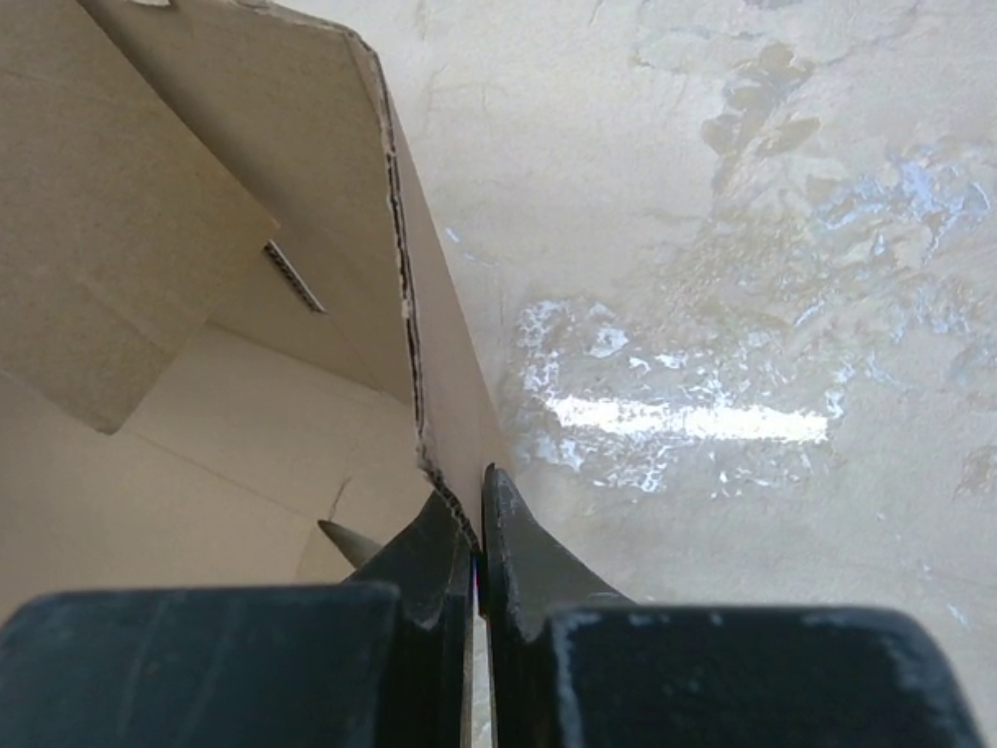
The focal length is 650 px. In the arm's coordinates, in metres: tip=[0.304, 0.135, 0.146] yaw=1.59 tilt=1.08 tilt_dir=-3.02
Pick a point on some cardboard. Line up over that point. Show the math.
Cardboard: at (246, 130)
Where the gripper would land: (480, 480)
Error right in the picture ≈ -0.043 m
Error up in the picture ≈ 0.071 m
Picture right, in the arm's axes = (cos(yaw), sin(yaw)) = (cos(1.59), sin(1.59)) = (-0.019, 1.000)
Picture up, in the arm's axes = (-sin(yaw), cos(yaw)) = (-1.000, -0.019)
Move = error right · picture right + error up · picture up = -0.043 · (-0.019, 1.000) + 0.071 · (-1.000, -0.019) = (-0.070, -0.044) m
New position = tip + move = (0.304, 0.135) + (-0.070, -0.044) = (0.234, 0.091) m
Length of the move = √((-0.070)² + (-0.044)²) = 0.083 m
Lined up already (within 0.02 m)? 0.083 ≥ 0.02, so no
